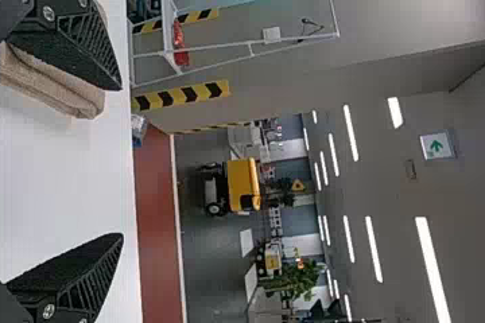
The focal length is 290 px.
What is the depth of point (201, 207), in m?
4.089
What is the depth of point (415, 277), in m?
4.065
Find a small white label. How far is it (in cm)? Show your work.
Position in the image: (435, 143)
Opposite edges: (422, 149), (451, 143)
Apparent size = √((451 − 422)² + (149 − 143)²) = 30 px
Real size ≈ 25.6 cm
Distance = focal length × real size / apparent size = 290 × 25.6 / 30 = 247.5 cm
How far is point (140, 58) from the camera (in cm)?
224.7
